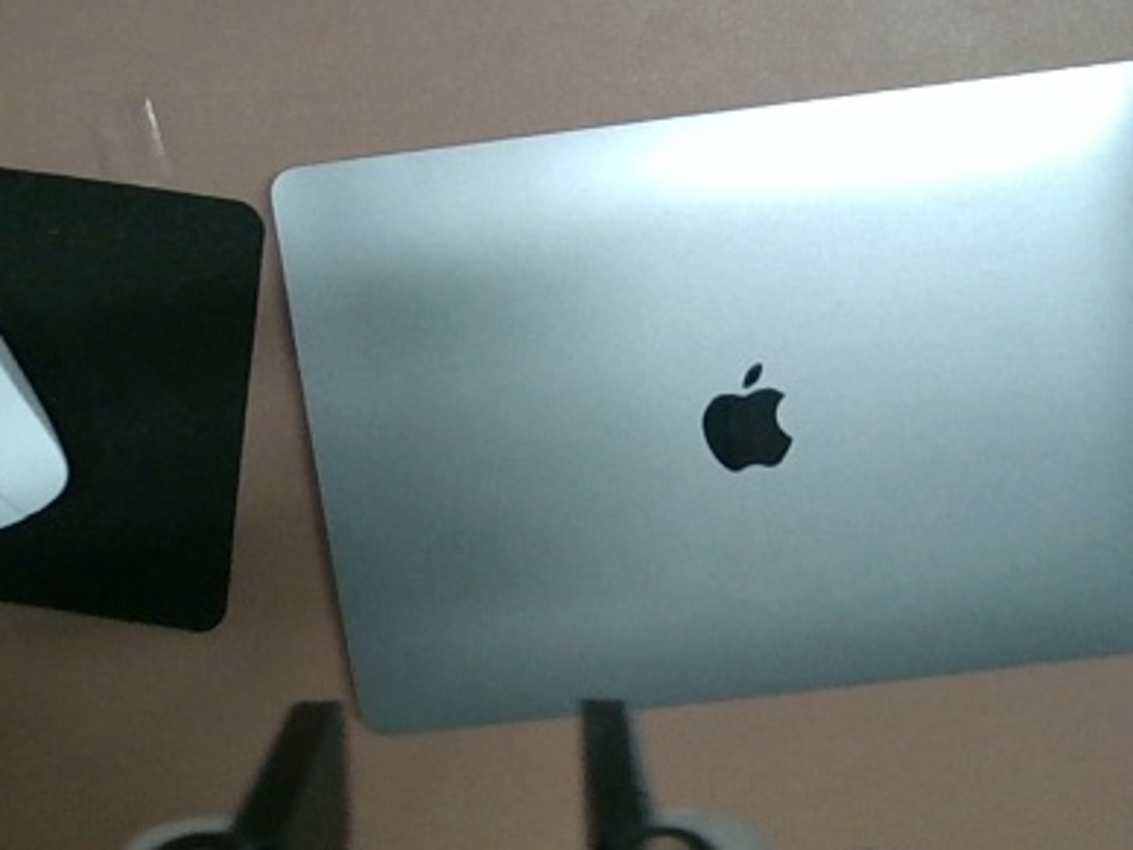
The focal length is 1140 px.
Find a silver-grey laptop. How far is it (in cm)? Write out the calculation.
Location: (775, 398)
Opposite edges: (714, 115), (783, 690)
Apparent size = sqrt((783 - 714)**2 + (690 - 115)**2) = 579 px
True size ~ 20.9 cm
Distance from the camera = focal length * true size / apparent size = 1140 * 20.9 / 579 = 41.2 cm
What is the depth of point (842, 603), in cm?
40.9
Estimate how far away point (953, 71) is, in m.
0.383
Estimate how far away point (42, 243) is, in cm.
39.9
